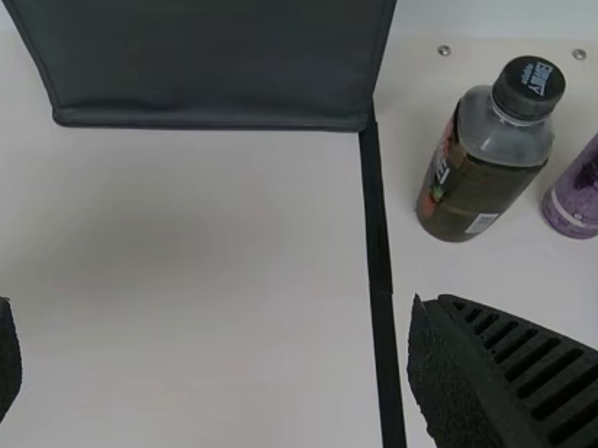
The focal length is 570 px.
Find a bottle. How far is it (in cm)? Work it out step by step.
Location: (494, 147)
Endpoints: (445, 128), (539, 170)
Span in pixels = sqrt((539 - 445)^2 + (170 - 128)^2) = 103 px
True span: about 7.0 cm
Distance = focal length * true span / span in pixels = 570 * 7.0 / 103 = 38.7 cm
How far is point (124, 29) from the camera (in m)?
0.435
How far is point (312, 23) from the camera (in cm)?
43.2
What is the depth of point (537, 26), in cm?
58.4
